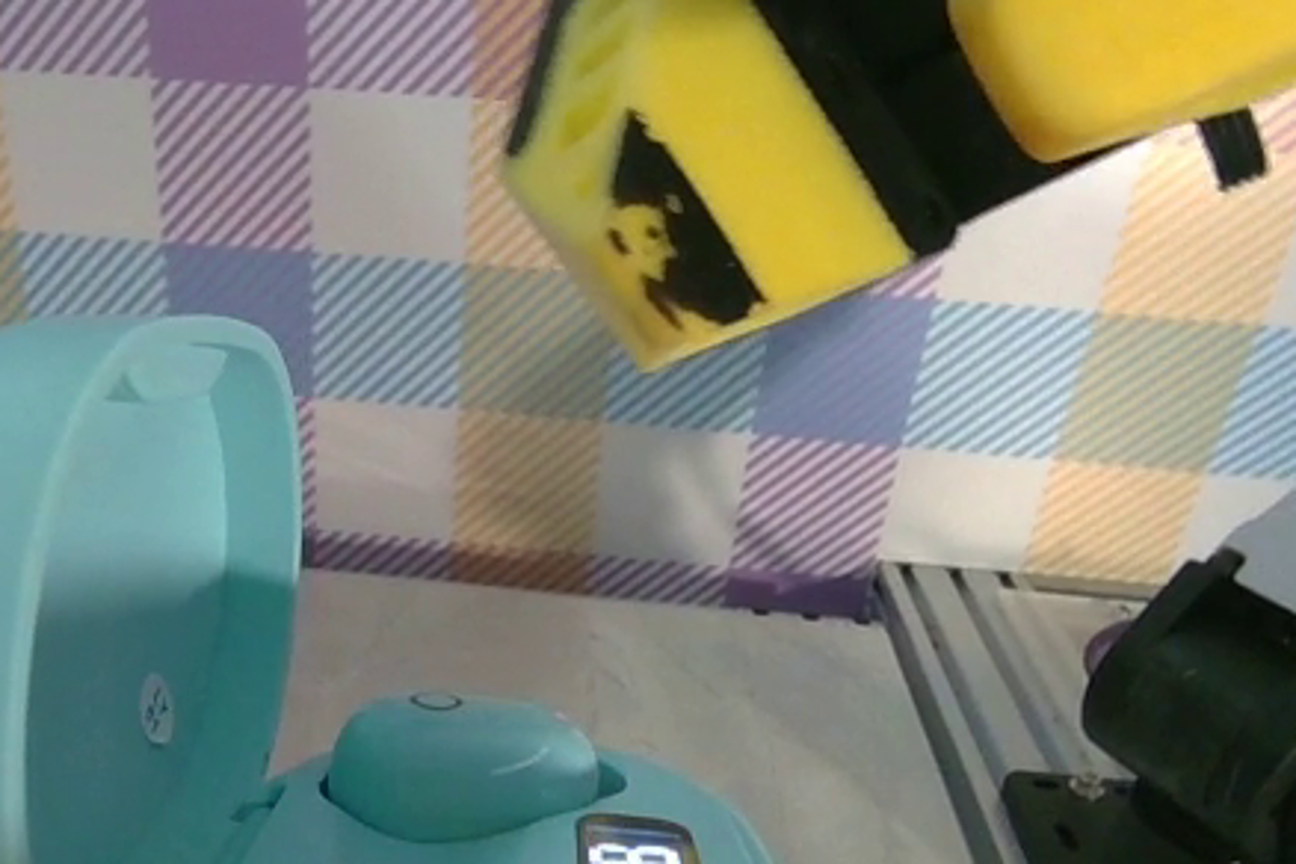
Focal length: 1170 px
the teal earbud @ (460, 764) estimated length: 2 centimetres
the teal earbud @ (460, 764) z-depth: 8 centimetres
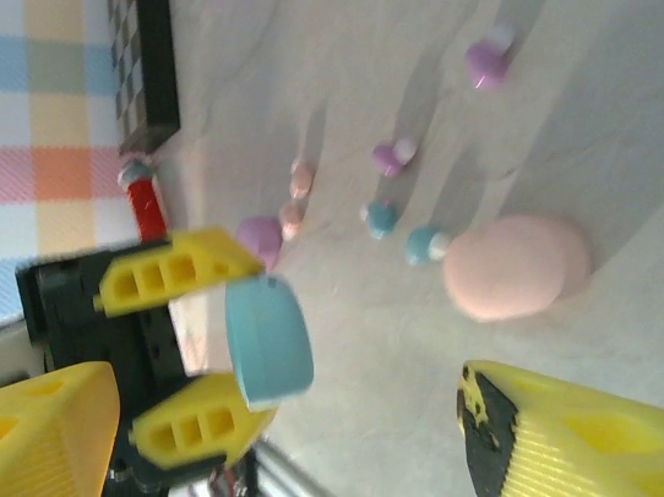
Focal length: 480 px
the pink case @ (515, 267) estimated length: 6 centimetres
the pink case @ (515, 267) z-depth: 19 centimetres
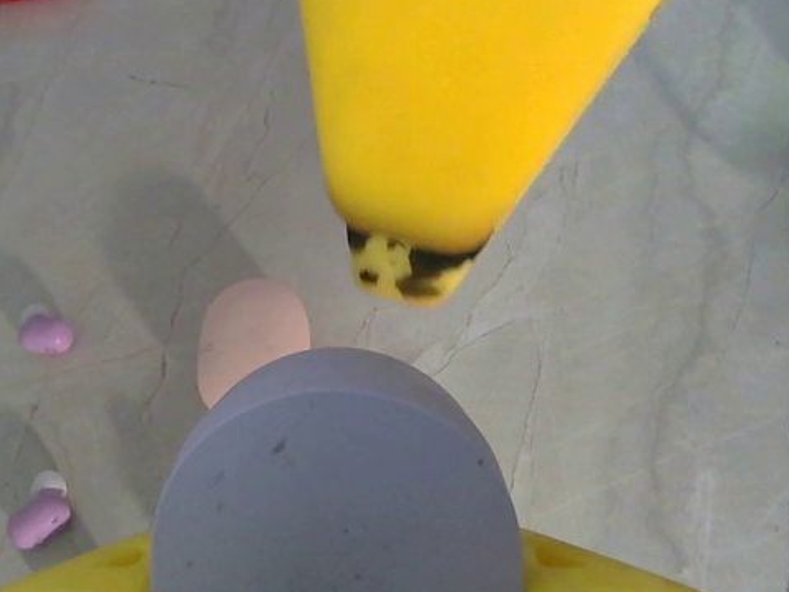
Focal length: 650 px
the earbuds @ (45, 330) z-depth: 26 centimetres
